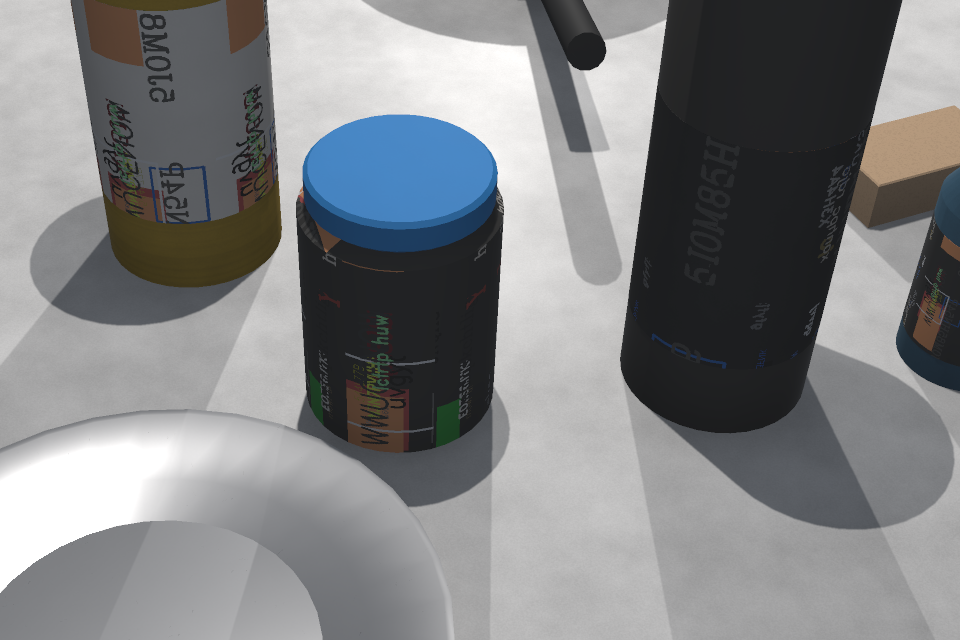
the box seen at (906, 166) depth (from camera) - 778 mm
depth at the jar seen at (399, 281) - 573 mm
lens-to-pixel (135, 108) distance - 658 mm
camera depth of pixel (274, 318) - 710 mm
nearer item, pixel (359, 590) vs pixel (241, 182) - pixel (359, 590)
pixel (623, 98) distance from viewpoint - 871 mm
